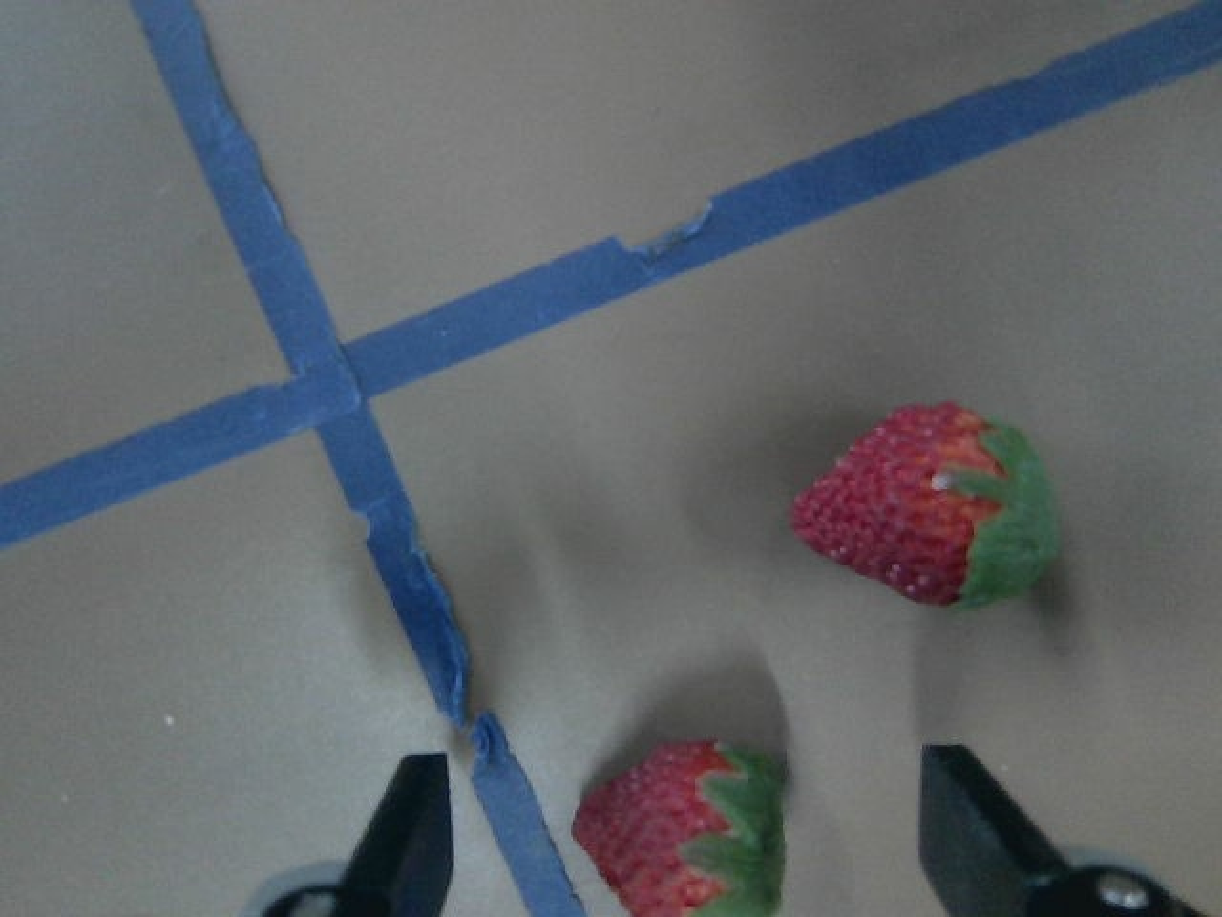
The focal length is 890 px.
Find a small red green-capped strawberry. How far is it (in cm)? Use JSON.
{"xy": [936, 507], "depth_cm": 12.7}
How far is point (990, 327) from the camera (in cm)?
15.1
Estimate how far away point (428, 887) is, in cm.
13.2
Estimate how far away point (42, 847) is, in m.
0.162
